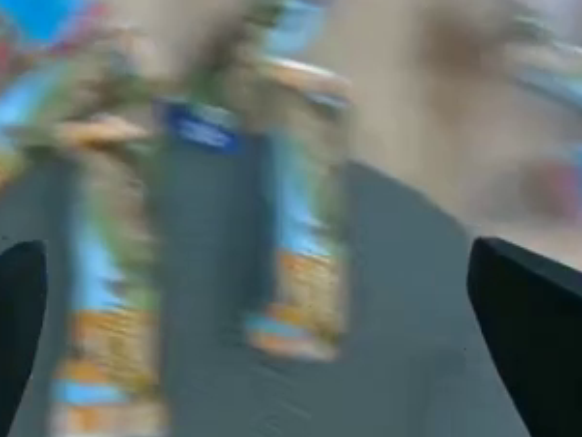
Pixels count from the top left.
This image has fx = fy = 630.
**Distance of the bars at (306, 248) from the lens? Use mm.**
276

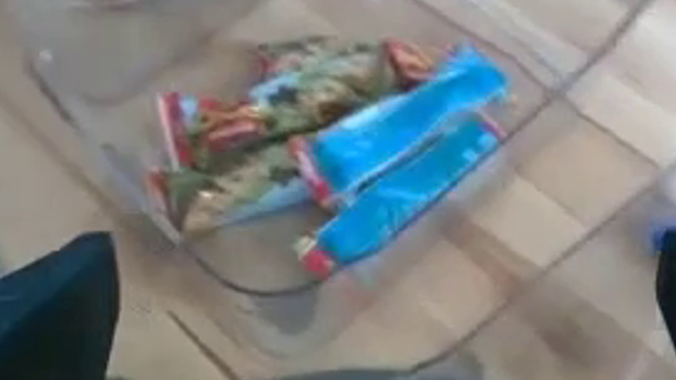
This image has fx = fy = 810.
**Distance of point (610, 100) from the lens? Use mm.**
450

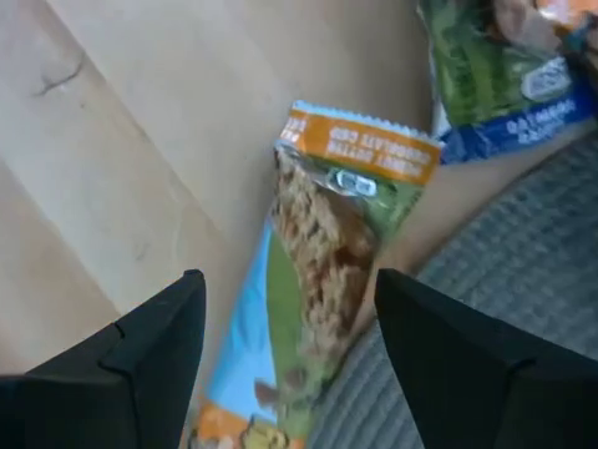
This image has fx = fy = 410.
**Distance of the orange-ended bar at (333, 237) from the lens? Use mm.**
106

